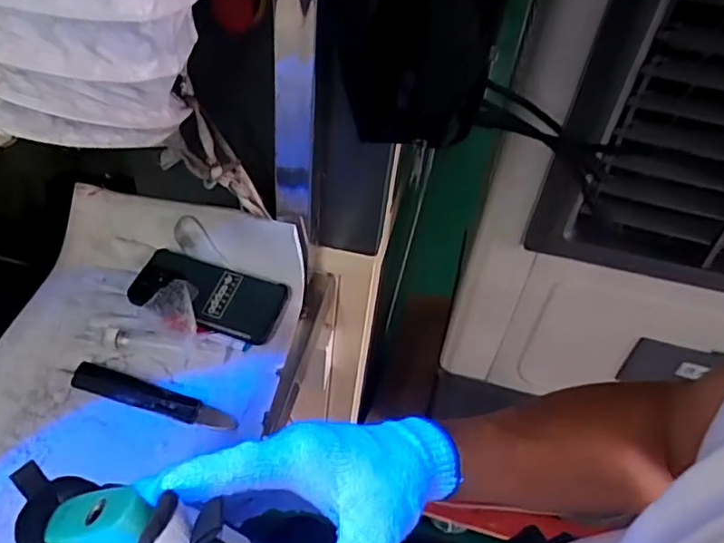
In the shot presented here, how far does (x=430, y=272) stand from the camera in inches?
50.74

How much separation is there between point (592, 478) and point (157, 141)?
41.7 centimetres

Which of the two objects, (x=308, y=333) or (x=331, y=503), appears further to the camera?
(x=308, y=333)

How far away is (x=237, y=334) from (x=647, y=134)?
448 millimetres

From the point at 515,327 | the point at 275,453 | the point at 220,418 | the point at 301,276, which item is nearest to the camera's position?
the point at 275,453

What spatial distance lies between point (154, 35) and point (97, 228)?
0.36 m

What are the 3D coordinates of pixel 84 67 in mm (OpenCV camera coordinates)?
(-182, -133, 388)

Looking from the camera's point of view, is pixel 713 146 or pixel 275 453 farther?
pixel 713 146

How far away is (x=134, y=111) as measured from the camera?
1.443 feet

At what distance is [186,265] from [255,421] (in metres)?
0.21

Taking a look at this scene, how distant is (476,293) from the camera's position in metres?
0.83

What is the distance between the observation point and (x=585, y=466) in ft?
1.47

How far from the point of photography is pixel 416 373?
127.3 centimetres

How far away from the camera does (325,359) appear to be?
2.702 ft

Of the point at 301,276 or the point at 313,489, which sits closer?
the point at 313,489

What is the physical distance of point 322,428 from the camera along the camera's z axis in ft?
1.22

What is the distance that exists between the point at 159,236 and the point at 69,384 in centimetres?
20.7

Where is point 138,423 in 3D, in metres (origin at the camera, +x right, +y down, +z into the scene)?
(-0.214, 0.146, 0.561)

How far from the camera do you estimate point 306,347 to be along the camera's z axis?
69.5 cm

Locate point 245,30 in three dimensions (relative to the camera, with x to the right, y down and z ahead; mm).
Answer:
(-107, -218, 554)

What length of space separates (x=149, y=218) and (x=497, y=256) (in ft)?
1.39

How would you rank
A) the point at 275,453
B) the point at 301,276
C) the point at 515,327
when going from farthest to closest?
the point at 515,327 → the point at 301,276 → the point at 275,453

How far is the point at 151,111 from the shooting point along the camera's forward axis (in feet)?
1.49
